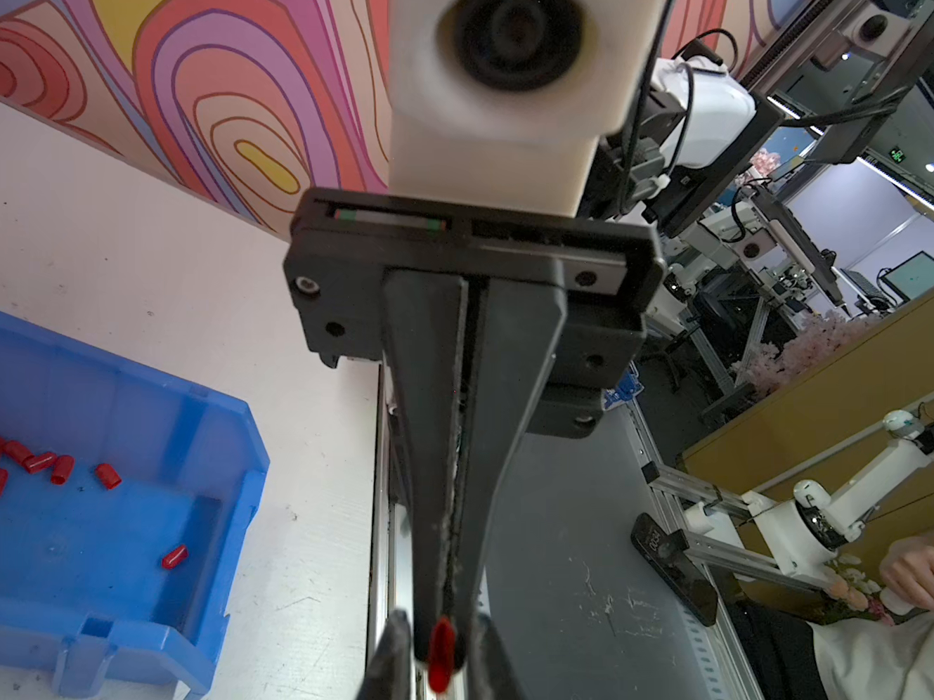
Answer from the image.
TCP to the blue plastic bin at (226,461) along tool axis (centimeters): 23.1
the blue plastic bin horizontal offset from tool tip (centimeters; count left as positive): 16.1
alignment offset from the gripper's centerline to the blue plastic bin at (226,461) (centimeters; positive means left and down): [16.1, 13.2]
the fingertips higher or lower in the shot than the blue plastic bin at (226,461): lower
